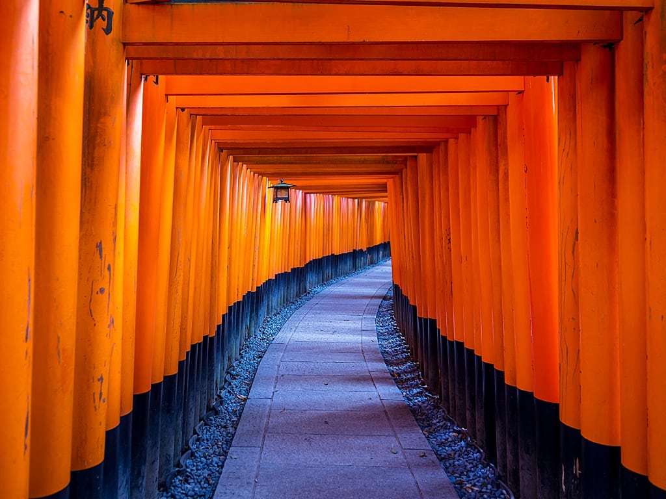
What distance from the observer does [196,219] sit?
5.46 m

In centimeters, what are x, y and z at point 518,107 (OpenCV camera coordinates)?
(143, -109, 414)

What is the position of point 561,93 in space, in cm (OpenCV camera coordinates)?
(141, -96, 332)

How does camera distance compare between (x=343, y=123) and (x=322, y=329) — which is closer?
(x=343, y=123)

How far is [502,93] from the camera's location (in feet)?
14.2

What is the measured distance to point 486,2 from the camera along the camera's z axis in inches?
97.1

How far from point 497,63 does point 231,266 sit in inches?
227

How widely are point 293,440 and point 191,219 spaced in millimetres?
2484

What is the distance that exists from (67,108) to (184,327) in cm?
319

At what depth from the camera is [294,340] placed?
35.1 ft

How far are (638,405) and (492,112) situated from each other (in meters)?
2.88

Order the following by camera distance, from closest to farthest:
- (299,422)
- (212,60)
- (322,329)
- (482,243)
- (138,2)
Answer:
(138,2)
(212,60)
(482,243)
(299,422)
(322,329)

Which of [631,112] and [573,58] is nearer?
[631,112]

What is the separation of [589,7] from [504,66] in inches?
38.8

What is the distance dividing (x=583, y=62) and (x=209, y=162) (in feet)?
14.3

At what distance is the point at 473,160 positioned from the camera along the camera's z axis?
5.45 m

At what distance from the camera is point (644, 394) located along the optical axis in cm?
254

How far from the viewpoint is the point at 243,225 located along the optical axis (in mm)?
9391

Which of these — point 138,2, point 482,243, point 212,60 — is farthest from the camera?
point 482,243

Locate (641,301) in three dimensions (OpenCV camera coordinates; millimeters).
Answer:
(1464, 248, 2557)

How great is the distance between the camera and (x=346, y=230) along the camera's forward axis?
79.7ft

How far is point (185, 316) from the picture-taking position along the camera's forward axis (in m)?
5.19

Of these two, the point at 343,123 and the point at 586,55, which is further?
the point at 343,123
